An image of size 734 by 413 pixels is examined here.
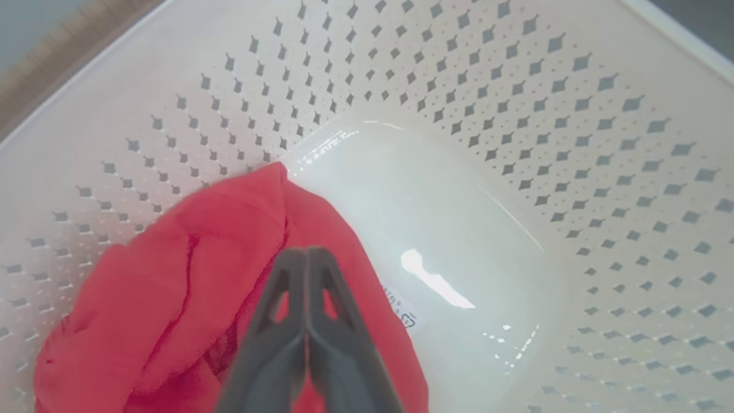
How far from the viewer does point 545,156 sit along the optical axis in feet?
0.711

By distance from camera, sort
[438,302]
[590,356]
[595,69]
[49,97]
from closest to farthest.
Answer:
[49,97]
[595,69]
[590,356]
[438,302]

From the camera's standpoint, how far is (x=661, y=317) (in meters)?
0.187

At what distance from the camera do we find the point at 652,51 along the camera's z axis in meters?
0.160

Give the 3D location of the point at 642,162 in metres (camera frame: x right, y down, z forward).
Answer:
(0.105, -0.017, 0.186)

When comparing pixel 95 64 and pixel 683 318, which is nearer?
pixel 95 64

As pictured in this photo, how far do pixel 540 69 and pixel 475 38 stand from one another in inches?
1.18

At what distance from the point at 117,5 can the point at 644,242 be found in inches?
8.59

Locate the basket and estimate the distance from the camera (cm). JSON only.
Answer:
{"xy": [557, 103], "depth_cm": 19.6}

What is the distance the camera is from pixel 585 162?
20.4 cm

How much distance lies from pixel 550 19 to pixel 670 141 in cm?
6.1

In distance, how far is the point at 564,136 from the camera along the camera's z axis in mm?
203

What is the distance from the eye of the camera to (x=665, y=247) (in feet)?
0.618

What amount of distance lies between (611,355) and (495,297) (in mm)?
64

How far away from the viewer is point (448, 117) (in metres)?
0.241

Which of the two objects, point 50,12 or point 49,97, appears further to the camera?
point 50,12

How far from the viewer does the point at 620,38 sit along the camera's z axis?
165 millimetres

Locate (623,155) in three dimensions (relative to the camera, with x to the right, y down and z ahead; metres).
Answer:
(0.100, -0.020, 0.190)
